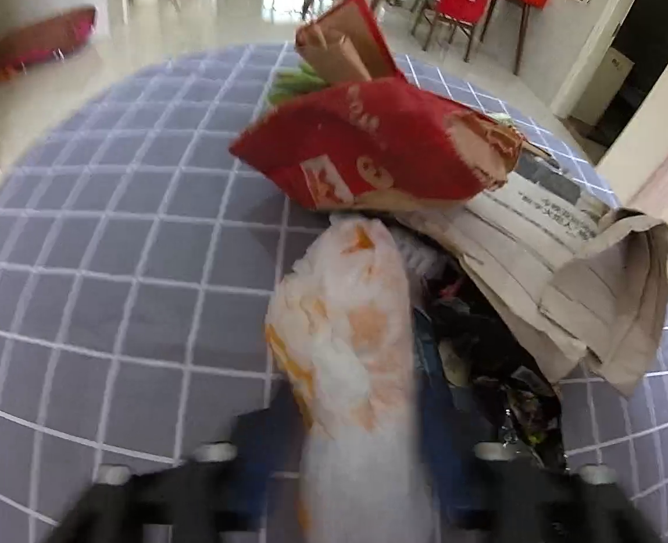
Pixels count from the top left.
Which is at less depth: the surface at (x=575, y=132) or the surface at (x=465, y=536)? surface at (x=465, y=536)
Distance between the surface at (x=444, y=426) and the surface at (x=415, y=538) please
Report lengths in inches. Digits only. 1.3
Depth to the surface at (x=415, y=538), please. Report lengths in inches. Digits only. 3.0
Work out how far the surface at (x=126, y=167) is from the camera's viewpoint. Report lengths in inches. Digits only. 6.6
How far does the surface at (x=444, y=426) lie from the point of view of this shot (inches)? Digits only. 3.3
Distance from the surface at (x=288, y=413) to the surface at (x=575, y=132) (inches)? Digits only. 117.8
What is the depth value of the surface at (x=391, y=474) (inches)? Digits only. 3.2
